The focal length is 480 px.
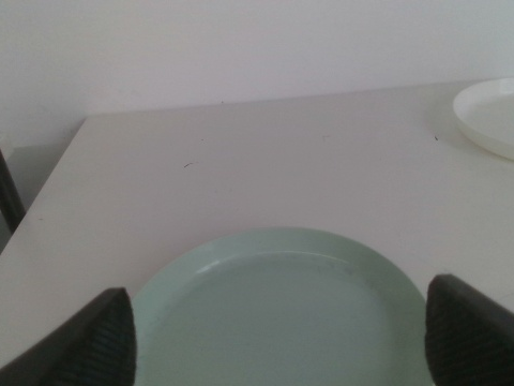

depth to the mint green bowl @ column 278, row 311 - 32.4 cm
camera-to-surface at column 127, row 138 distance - 59.5 cm
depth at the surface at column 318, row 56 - 59.9 cm
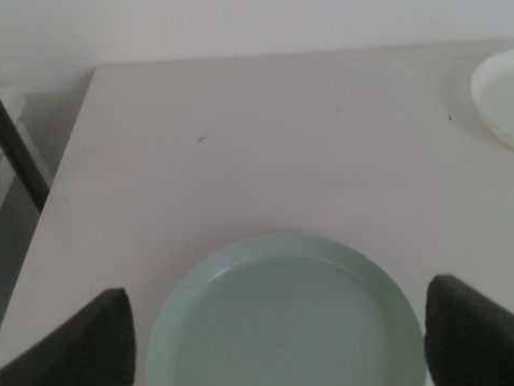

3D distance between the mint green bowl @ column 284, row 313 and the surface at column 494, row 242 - 18.7 cm
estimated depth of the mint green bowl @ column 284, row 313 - 36.1 cm
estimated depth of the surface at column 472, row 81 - 54.0 cm
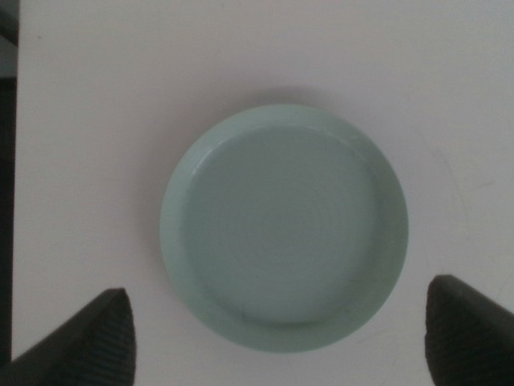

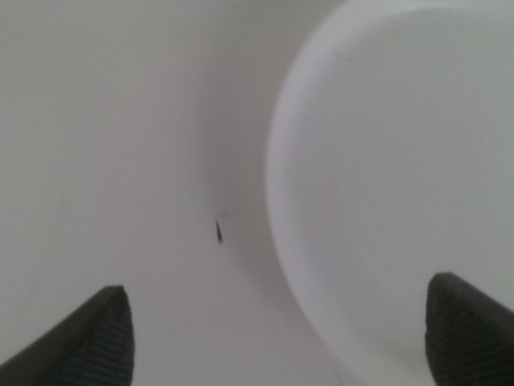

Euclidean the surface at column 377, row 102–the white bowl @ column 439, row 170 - 4.4 cm
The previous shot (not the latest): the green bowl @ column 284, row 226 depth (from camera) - 37.6 cm
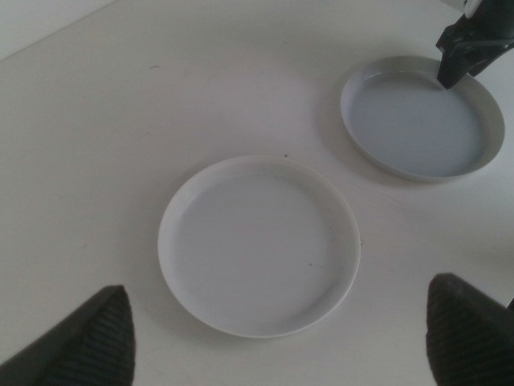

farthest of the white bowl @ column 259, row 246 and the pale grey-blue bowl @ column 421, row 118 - the pale grey-blue bowl
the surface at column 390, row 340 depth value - 43.5 cm
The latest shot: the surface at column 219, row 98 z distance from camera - 62.2 cm
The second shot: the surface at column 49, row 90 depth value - 65.2 cm
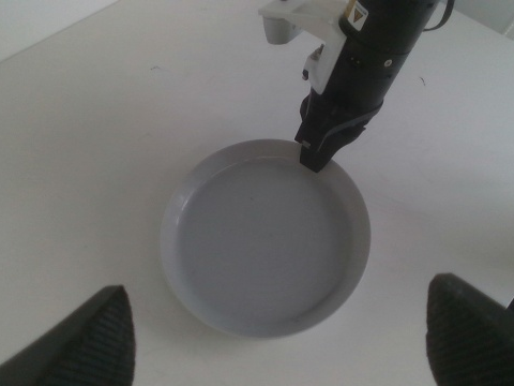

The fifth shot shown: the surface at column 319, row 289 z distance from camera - 44.8 cm
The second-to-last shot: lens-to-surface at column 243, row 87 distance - 63.5 cm
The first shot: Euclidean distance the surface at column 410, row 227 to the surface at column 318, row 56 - 29.0 cm
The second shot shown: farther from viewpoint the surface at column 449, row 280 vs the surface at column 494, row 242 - the surface at column 494, row 242
